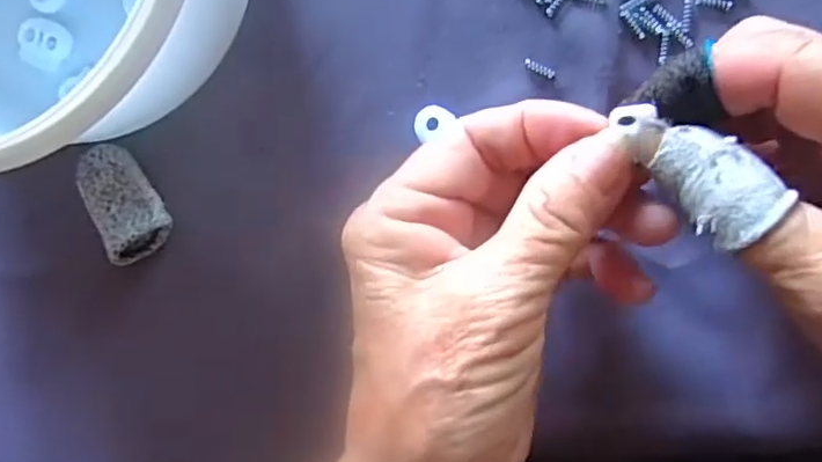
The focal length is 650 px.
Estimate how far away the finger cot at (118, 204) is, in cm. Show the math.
Endpoints: (94, 144), (147, 257)
Real size ≈ 4.9 cm
Size in the image = √((147 − 94)² + (257 − 144)²) = 125 px
Depth = focal length × real size ÷ size in the image = 650 × 4.9 ÷ 125 = 25.5 cm
